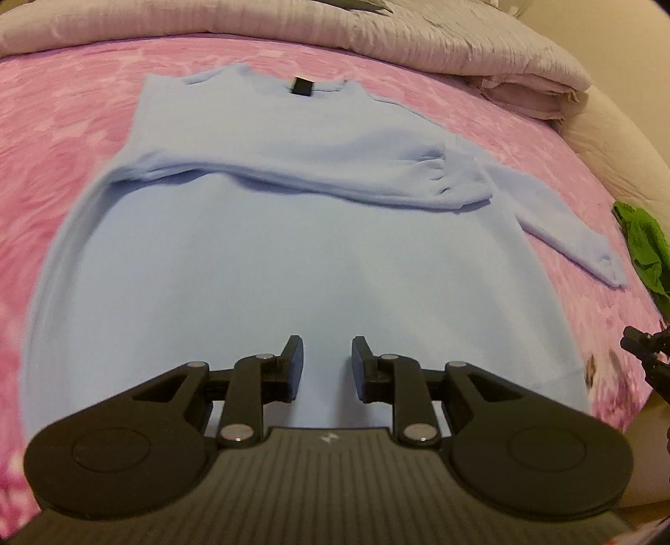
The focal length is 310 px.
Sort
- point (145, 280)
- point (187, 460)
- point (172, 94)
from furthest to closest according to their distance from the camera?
point (172, 94)
point (145, 280)
point (187, 460)

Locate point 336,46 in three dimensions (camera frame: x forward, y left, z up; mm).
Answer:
(556, -16, 484)

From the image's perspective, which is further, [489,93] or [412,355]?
[489,93]

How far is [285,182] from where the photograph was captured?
257mm

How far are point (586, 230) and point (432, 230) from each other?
1.263 ft

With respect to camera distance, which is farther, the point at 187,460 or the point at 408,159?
the point at 408,159

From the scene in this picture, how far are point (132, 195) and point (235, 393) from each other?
20.4cm

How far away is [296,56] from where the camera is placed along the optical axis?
481 mm

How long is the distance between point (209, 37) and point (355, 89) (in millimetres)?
337

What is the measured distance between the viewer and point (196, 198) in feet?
0.730

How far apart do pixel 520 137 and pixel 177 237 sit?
0.742 metres

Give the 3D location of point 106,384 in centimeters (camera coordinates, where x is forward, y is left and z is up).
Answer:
(12.9, 12.0, -6.2)

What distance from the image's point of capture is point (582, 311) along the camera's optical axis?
0.949 ft

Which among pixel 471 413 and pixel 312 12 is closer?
pixel 471 413

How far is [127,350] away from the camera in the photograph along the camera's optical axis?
144mm

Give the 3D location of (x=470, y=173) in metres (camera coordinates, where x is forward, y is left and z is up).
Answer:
(0.333, -0.168, 0.114)

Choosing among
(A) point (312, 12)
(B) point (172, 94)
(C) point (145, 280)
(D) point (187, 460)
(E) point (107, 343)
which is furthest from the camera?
(A) point (312, 12)

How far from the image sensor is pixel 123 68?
1.119 ft

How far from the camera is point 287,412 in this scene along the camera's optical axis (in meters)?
0.151

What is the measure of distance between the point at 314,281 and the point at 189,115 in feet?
0.793

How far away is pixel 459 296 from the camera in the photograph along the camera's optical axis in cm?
23.8

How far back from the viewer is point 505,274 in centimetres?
27.2

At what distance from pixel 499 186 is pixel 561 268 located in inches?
5.69
